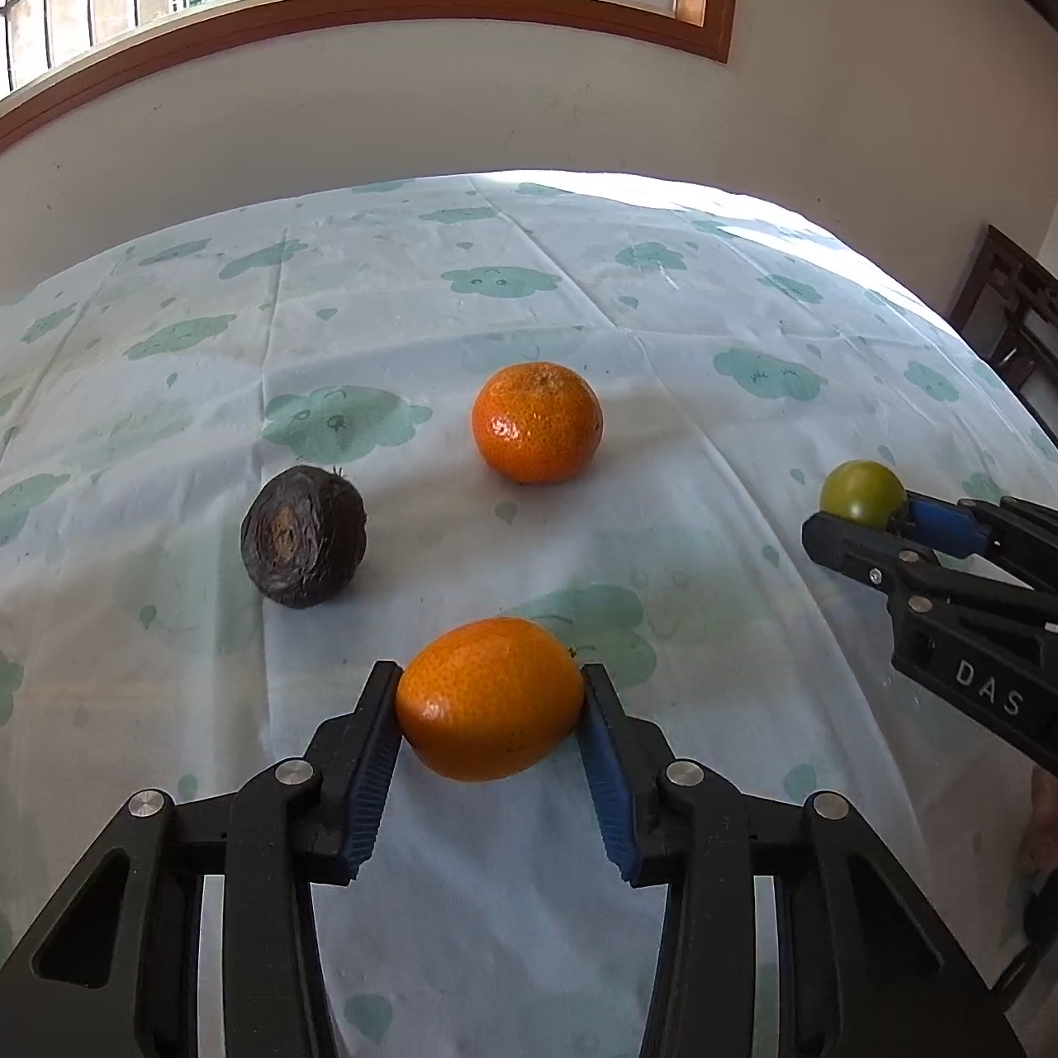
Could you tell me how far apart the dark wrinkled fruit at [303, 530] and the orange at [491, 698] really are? Around 2.5 in.
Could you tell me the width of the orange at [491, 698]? Around 1.5 in.
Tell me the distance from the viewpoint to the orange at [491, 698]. Around 3.7 in.
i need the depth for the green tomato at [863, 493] Around 5.3 in.
